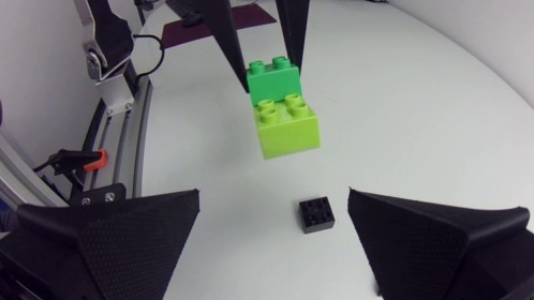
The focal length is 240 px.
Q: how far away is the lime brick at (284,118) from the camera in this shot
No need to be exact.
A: 5 in
